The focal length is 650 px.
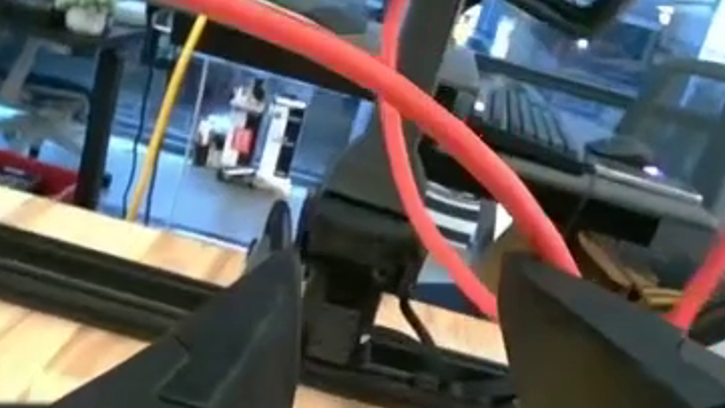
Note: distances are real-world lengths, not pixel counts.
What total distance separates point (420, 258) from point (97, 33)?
1.47m

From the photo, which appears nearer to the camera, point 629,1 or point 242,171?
point 629,1

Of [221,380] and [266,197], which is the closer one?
[221,380]

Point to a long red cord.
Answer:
(336,47)

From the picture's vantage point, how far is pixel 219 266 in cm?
58.7

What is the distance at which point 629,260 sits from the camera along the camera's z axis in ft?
4.17

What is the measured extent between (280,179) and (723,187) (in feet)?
7.30

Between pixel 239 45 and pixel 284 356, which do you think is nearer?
pixel 284 356

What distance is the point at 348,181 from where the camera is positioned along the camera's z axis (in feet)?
1.45

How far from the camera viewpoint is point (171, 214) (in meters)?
2.58

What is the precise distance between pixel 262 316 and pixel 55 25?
1.76 meters

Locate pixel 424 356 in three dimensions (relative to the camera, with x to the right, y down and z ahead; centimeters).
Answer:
(4.7, 11.6, 50.9)

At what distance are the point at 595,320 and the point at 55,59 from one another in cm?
276.7

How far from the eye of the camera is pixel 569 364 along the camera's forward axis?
0.08 m

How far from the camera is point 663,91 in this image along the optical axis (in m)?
1.34

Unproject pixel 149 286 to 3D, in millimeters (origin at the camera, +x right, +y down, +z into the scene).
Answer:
(-166, 64, 501)

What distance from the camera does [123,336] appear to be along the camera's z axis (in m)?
0.46

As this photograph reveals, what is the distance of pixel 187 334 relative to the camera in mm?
73
